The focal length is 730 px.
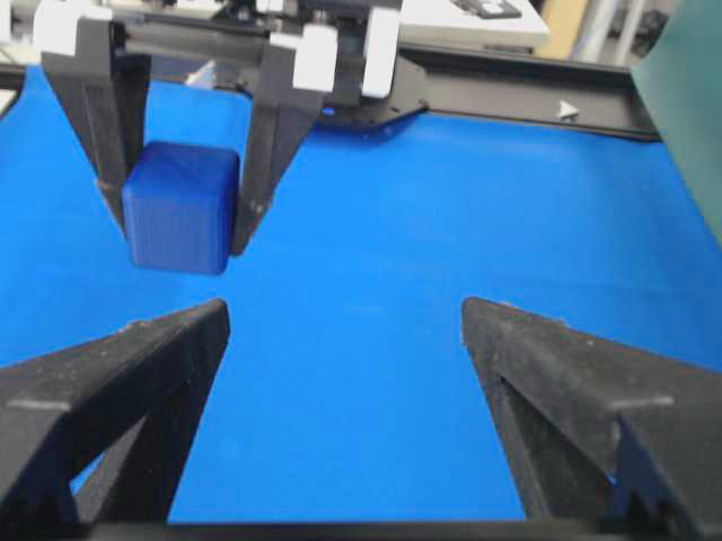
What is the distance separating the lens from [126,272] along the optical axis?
535mm

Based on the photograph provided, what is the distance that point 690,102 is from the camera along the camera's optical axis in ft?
2.441

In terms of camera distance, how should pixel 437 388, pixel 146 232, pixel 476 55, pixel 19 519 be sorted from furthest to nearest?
pixel 476 55
pixel 437 388
pixel 146 232
pixel 19 519

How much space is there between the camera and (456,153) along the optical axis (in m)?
0.705

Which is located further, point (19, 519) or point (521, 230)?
point (521, 230)

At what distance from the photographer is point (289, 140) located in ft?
0.886

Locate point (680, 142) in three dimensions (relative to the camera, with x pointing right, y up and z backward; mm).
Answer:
(328, 139, -741)

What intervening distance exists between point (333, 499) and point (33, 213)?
0.328 metres

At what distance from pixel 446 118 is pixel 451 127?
15 mm

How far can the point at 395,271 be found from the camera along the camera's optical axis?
1.900 ft

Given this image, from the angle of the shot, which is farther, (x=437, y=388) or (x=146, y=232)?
(x=437, y=388)

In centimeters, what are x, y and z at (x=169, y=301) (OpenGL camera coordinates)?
(-13.2, -1.5, -51.9)

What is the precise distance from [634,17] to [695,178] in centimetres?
156.1

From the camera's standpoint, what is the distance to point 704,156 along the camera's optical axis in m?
0.697

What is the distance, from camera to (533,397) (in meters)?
0.116

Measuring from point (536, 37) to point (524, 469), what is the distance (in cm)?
105.2

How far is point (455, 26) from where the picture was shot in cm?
104.3

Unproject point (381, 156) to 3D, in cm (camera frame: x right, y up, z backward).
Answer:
(2.4, 11.7, -69.2)

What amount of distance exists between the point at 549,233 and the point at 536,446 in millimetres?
534

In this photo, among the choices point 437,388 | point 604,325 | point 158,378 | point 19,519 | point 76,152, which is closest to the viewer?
point 19,519

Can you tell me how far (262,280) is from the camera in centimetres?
55.2

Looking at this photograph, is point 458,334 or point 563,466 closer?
point 563,466

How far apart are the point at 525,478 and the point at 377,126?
2.010 ft
